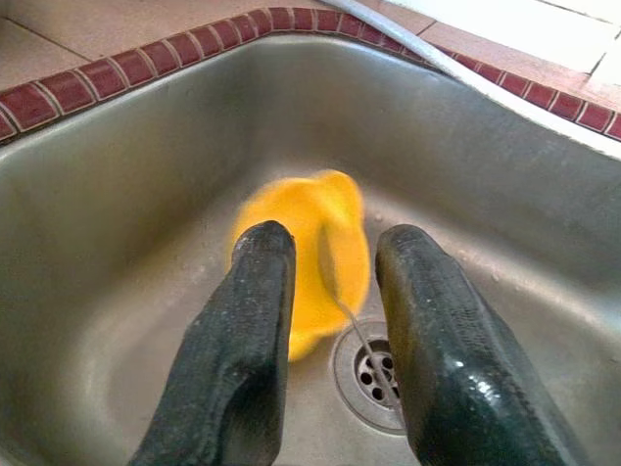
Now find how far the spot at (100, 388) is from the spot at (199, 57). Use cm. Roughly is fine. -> approx. 22 centimetres
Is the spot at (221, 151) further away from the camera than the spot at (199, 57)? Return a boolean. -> true
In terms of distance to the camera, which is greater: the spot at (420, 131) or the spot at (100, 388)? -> the spot at (420, 131)
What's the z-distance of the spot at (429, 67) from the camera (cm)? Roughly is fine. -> approx. 28 centimetres
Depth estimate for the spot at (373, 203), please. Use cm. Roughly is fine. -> approx. 37 centimetres
